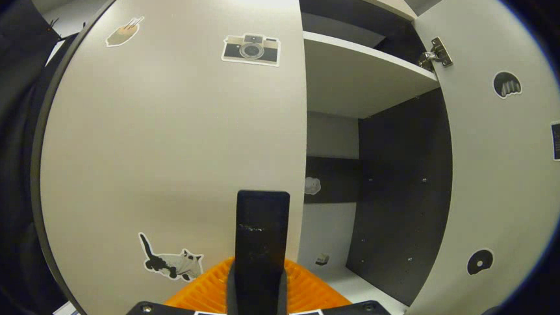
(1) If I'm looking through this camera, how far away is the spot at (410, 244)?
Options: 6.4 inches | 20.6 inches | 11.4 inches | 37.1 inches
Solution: 11.4 inches
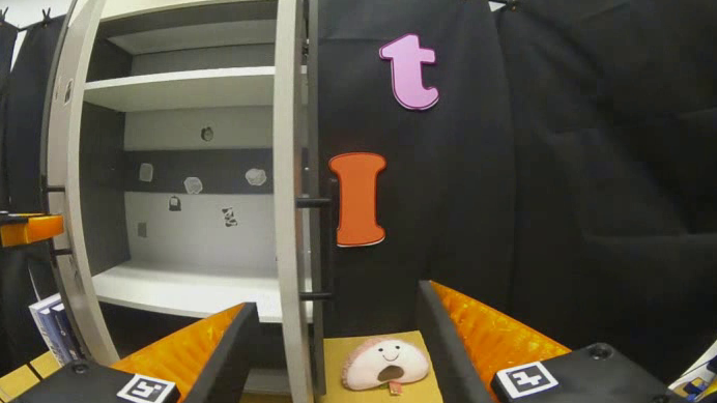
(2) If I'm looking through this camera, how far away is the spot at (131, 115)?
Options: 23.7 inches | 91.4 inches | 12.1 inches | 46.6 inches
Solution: 23.7 inches
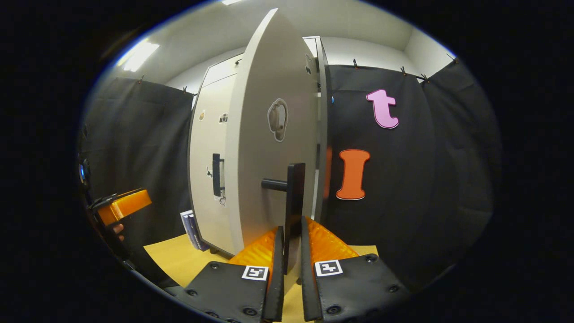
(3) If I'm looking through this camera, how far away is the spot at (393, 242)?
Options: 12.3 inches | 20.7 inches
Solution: 20.7 inches
